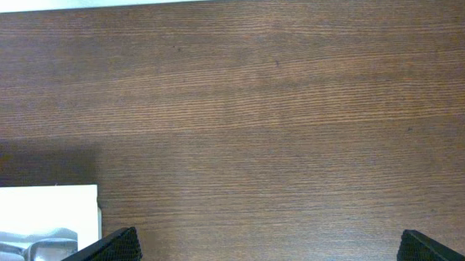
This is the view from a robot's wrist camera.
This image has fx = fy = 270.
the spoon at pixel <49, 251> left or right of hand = left
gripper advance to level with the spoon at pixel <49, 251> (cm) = 13
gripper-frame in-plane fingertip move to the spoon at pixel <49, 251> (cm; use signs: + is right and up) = (-23, -15)
